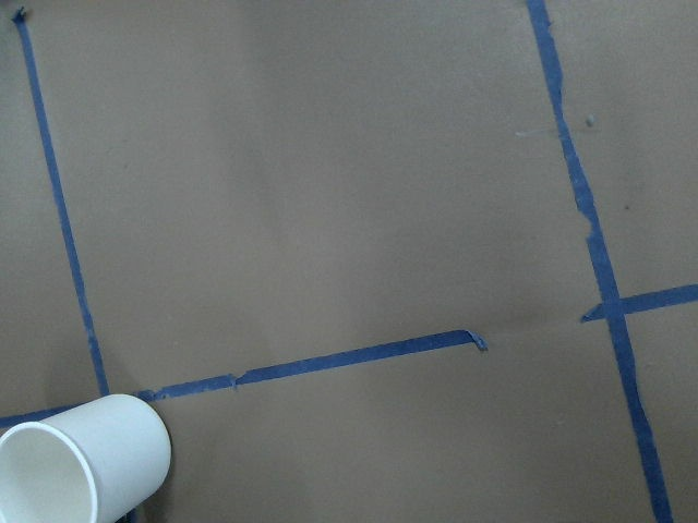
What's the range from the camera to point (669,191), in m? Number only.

0.292

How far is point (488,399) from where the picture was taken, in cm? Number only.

32.7

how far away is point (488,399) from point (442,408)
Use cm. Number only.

3.1

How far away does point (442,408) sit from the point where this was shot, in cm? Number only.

33.6

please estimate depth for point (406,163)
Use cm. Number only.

33.7

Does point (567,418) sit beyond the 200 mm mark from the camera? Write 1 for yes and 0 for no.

1

